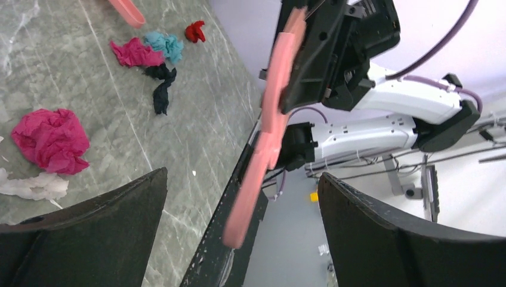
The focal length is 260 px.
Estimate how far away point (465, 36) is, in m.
0.617
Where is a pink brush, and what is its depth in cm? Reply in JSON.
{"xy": [287, 46], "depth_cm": 18.2}
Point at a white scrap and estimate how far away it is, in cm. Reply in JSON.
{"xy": [46, 186], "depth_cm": 23.2}
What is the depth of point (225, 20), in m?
0.718
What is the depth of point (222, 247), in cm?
42.7
